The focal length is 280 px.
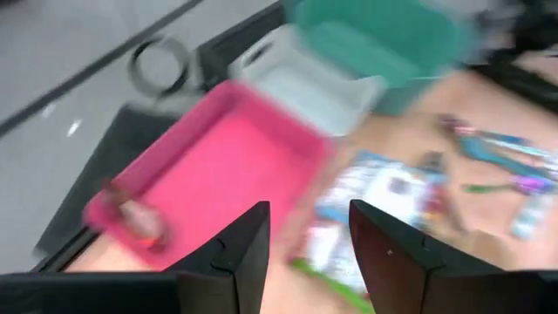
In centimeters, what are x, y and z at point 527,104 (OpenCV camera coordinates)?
(49.7, -11.2, 56.2)

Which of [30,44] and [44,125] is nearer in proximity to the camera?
[44,125]

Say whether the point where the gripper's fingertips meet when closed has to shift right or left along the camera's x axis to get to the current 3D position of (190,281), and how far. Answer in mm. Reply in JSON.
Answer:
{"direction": "left", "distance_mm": 22}

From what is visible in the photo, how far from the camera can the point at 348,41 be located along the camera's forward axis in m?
0.578

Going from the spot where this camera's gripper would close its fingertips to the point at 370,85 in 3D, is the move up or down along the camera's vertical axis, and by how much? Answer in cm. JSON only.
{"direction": "up", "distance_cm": 13.6}

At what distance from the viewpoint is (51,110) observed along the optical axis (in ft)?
4.476

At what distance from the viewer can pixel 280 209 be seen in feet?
1.324

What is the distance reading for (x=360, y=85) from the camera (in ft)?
1.480

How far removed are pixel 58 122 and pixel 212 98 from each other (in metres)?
1.348

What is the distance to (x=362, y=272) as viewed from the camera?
93 mm

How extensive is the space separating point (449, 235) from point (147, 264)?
1.342 feet

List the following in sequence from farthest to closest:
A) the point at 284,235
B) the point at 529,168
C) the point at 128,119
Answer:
the point at 128,119, the point at 529,168, the point at 284,235

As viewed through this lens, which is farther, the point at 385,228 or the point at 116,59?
the point at 116,59

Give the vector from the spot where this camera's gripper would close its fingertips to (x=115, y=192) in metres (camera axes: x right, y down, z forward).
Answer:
(-0.194, 0.017, 0.202)

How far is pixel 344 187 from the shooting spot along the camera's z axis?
0.355 meters

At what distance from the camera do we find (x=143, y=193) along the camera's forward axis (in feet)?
1.274

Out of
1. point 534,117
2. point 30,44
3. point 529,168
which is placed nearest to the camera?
point 529,168

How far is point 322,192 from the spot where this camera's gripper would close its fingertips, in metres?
0.319

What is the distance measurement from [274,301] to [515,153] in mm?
488

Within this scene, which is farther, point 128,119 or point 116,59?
point 116,59

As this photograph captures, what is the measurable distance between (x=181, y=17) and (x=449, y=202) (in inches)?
73.79

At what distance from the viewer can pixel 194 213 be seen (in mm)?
387

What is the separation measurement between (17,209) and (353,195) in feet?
4.615

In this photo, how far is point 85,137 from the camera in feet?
4.311

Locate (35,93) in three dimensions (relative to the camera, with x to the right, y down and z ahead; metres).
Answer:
(-1.229, -0.330, 1.396)

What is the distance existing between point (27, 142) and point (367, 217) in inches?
66.02

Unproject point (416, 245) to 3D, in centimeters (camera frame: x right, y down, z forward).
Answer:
(3.3, 2.1, 6.8)
